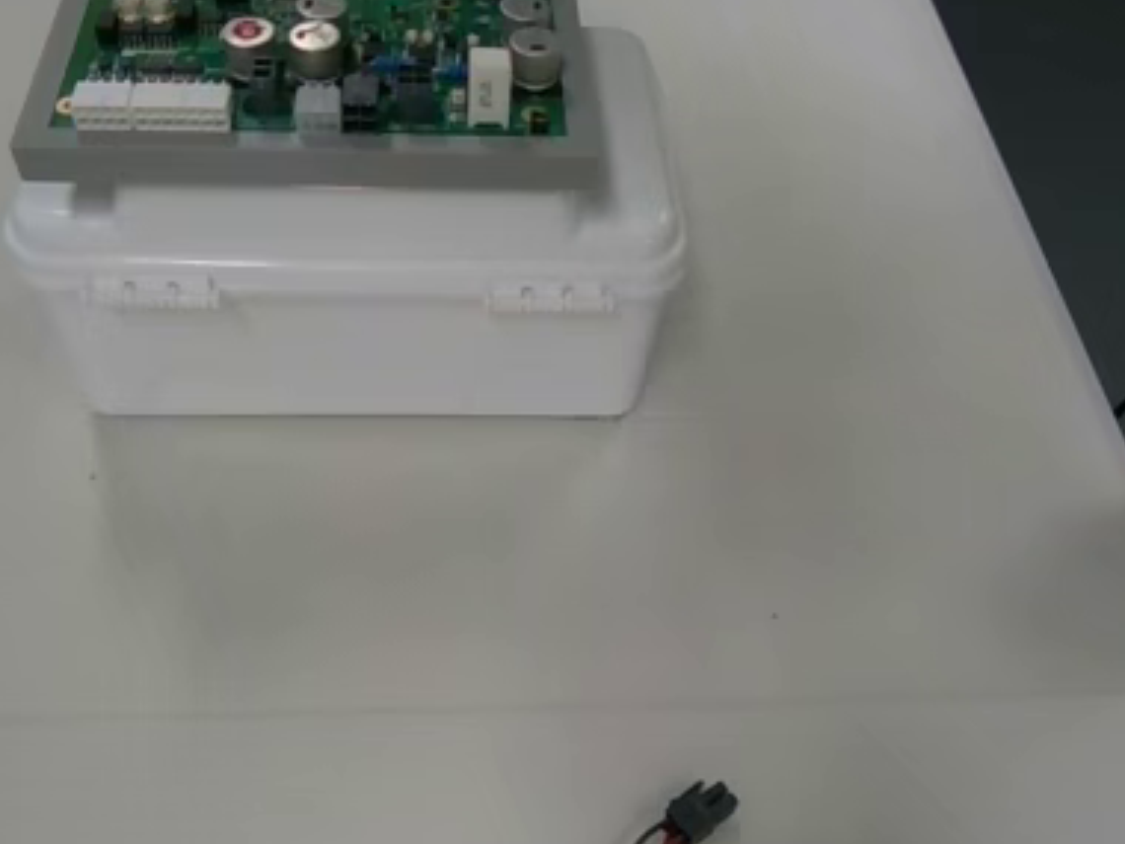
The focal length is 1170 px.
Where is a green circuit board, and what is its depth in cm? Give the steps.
Location: (404, 48)
Opposite edges: (81, 15), (513, 27)
Span in pixels = sqrt((513 - 81)^2 + (27 - 15)^2) = 432 px
Actual span ≈ 16.1 cm
Distance = focal length * actual span / span in pixels = 1170 * 16.1 / 432 = 43.6 cm
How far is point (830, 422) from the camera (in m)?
0.534
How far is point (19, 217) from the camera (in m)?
0.409
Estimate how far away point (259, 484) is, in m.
0.482
